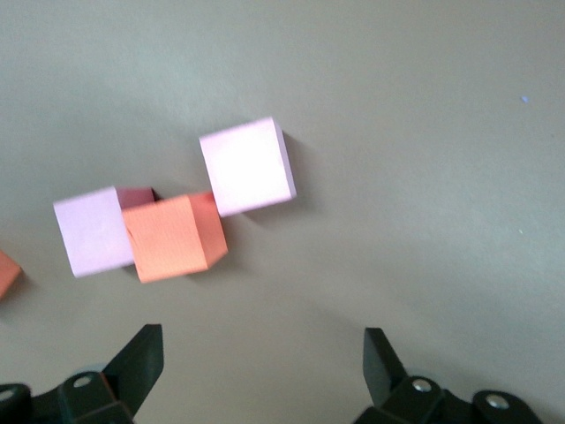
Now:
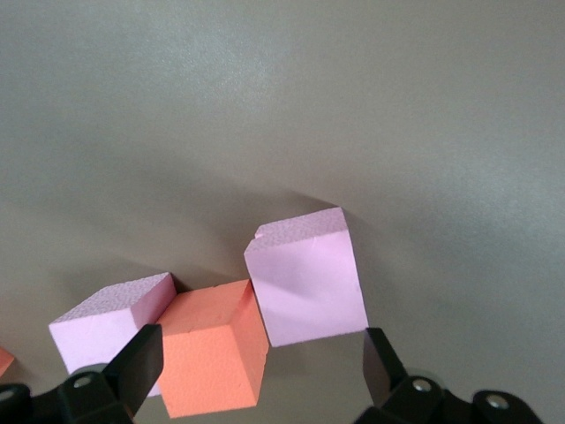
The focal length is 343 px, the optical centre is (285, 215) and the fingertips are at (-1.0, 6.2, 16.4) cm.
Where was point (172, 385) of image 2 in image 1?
[142, 253]
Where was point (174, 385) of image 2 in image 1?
[144, 253]
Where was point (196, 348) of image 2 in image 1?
[162, 219]
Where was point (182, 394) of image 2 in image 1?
[150, 260]
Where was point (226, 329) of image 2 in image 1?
[185, 201]
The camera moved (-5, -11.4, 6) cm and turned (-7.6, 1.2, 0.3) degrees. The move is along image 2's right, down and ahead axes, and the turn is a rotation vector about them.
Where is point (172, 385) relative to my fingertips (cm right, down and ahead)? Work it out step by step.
Same point in image 1: (142, 253)
Lens distortion: small
Corrected for the turn = (142, 253) rotated by (7.6, -1.2, -0.3) degrees = (134, 208)
Disparity in y = 208 − 385 = -177 px
Pixels from centre = 208 − 215 = -7 px
Depth = (focal length × move down − pixels from centre × move ahead) ÷ disparity = (343 × (-11.4) − (-7) × 6) ÷ (-177) = (-3910.2 − (-42)) ÷ (-177) = -3868.2 ÷ (-177) = 21.9 cm
Right of the camera = (x − centre x) × depth ÷ focal length = (172 − 285) × 21.9 ÷ 343 = -7.2 cm
Down from the camera = (y − centre y) × depth ÷ focal length = (385 − 215) × 21.9 ÷ 343 = 10.9 cm
Offset = (right, down, depth) − fingertips = (-7.2, 10.9, 21.9) − (-1.0, 6.2, 16.4) = (-6.2, 4.7, 5.5) cm
Between the fingers? no
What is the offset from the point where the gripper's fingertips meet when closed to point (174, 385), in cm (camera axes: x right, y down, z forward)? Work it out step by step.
Same point in image 1: (144, 253)
Lens distortion: small
Corrected for the turn = (144, 253) rotated by (7.6, -1.2, -0.3) degrees = (136, 208)
Disparity in y = 208 − 385 = -177 px
Pixels from centre = 208 − 215 = -7 px
Depth = (focal length × move down − pixels from centre × move ahead) ÷ disparity = (343 × (-11.4) − (-7) × 6) ÷ (-177) = (-3910.2 − (-42)) ÷ (-177) = -3868.2 ÷ (-177) = 21.9 cm
Right of the camera = (x − centre x) × depth ÷ focal length = (174 − 285) × 21.9 ÷ 343 = -7.1 cm
Down from the camera = (y − centre y) × depth ÷ focal length = (385 − 215) × 21.9 ÷ 343 = 10.9 cm
Offset = (right, down, depth) − fingertips = (-7.1, 10.9, 21.9) − (-1.0, 6.2, 16.4) = (-6.1, 4.7, 5.5) cm
Between the fingers? no
